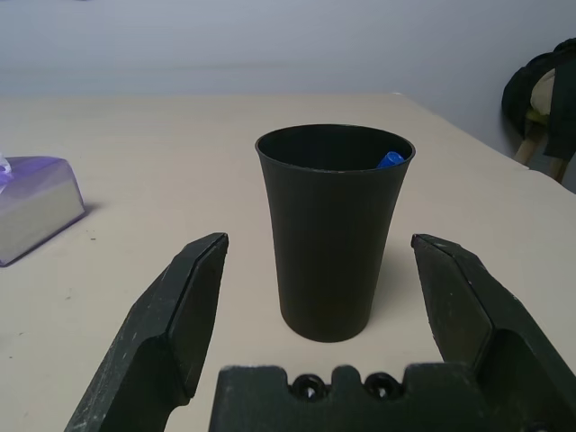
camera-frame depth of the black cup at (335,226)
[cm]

18.0

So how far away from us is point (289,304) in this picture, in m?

0.225

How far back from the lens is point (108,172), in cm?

48.3

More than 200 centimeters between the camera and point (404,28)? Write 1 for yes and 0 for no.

0

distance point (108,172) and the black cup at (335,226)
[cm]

40.6

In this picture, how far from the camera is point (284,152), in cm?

22.3

